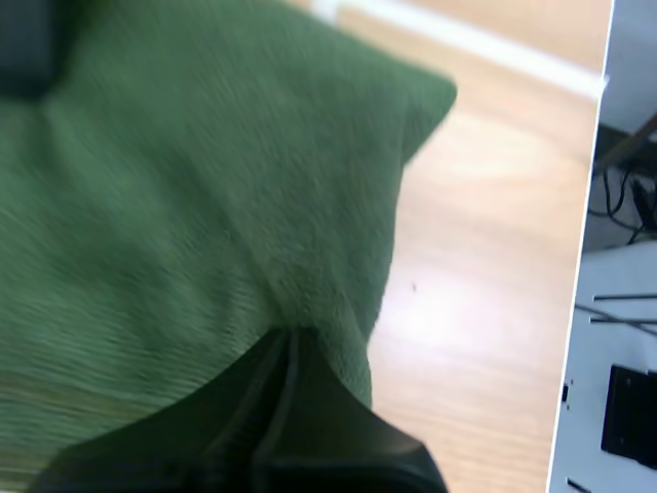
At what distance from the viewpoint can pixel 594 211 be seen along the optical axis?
106.9 centimetres

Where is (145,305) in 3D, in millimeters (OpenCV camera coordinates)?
(-66, 21, 137)

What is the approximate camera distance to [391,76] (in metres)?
0.17

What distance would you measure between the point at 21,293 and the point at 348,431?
0.420ft

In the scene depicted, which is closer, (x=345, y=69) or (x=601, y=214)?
(x=345, y=69)

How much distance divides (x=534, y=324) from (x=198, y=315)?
147 mm

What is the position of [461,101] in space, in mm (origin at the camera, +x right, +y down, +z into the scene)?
(62, -71, 196)

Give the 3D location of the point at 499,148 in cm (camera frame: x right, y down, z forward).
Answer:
(8.1, -4.7, 19.5)

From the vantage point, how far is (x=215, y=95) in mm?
152

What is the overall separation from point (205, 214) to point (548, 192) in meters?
0.16

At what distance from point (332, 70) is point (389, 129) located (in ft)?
0.11

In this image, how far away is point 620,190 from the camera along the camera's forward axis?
3.585 feet

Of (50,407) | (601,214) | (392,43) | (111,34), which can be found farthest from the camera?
(601,214)

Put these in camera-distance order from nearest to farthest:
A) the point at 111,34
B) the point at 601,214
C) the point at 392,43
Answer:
the point at 111,34 → the point at 392,43 → the point at 601,214

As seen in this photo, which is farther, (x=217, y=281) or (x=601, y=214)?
(x=601, y=214)

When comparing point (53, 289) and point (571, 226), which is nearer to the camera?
point (53, 289)

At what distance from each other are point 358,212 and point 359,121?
3.6 centimetres

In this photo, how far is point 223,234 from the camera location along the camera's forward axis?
0.14 meters

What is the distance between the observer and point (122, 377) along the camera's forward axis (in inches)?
5.13

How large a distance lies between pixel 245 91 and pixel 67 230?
0.08 metres

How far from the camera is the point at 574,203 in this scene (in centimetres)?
19.8

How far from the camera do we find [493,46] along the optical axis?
206 mm

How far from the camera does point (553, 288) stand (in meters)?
0.19
